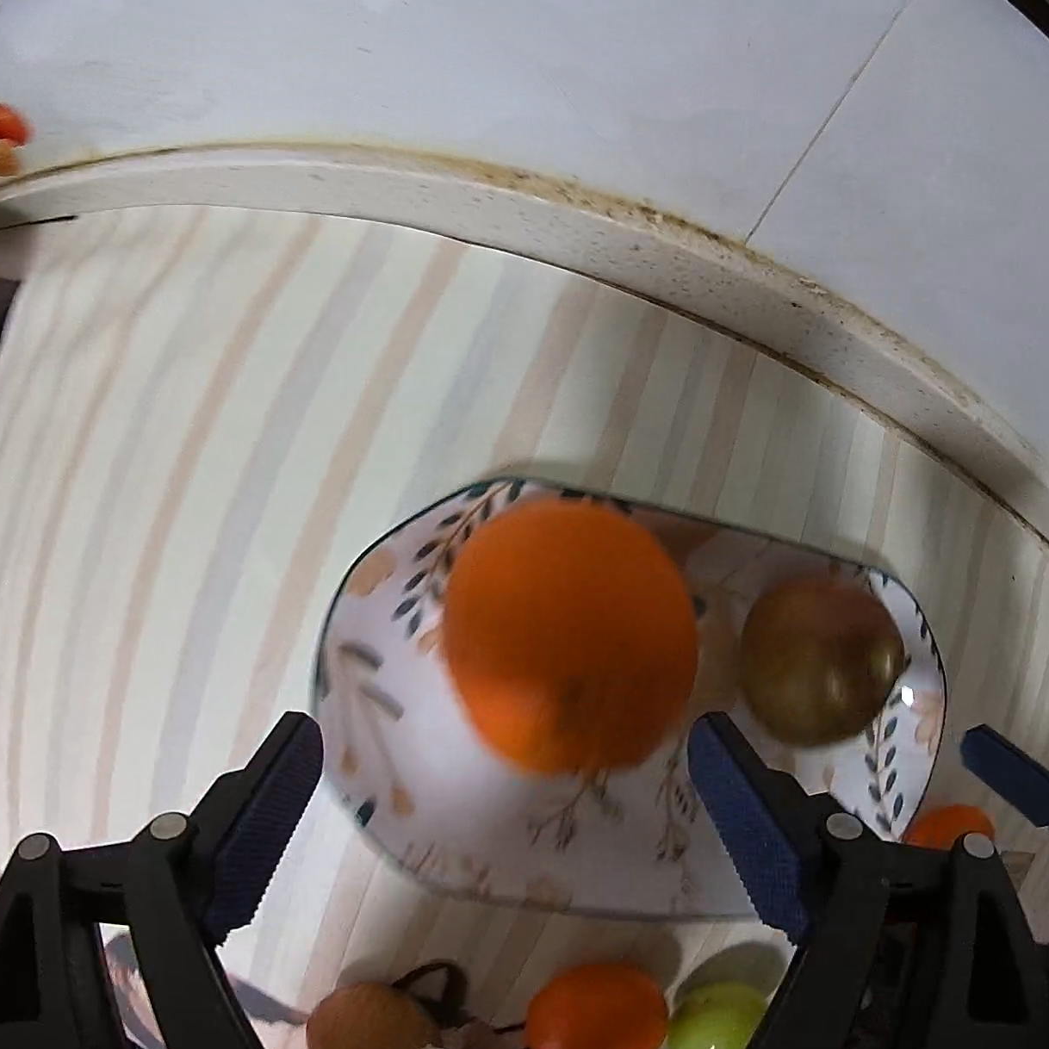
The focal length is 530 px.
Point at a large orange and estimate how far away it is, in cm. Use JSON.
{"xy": [567, 622], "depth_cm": 12.8}
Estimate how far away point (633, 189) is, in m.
0.164
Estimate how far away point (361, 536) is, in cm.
20.7
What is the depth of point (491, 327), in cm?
21.2
